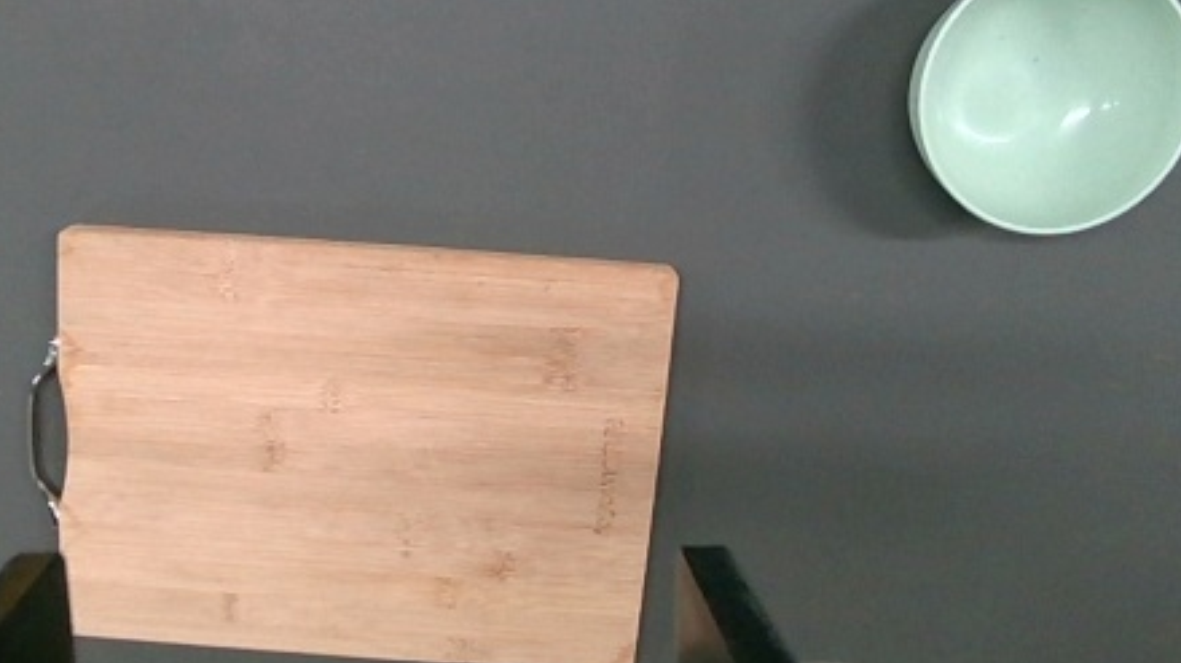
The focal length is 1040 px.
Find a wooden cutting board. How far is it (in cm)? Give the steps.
Pixel: (377, 452)
Endpoints: (69, 431), (655, 469)
Span in pixels = sqrt((655 - 69)^2 + (469 - 431)^2) = 587 px
True span: about 32.6 cm
Depth = focal length * true span / span in pixels = 1040 * 32.6 / 587 = 57.8 cm
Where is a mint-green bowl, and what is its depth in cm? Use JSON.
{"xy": [1058, 79], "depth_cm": 53.4}
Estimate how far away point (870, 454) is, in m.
0.584
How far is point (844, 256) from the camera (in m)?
0.565
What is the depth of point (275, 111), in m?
0.555
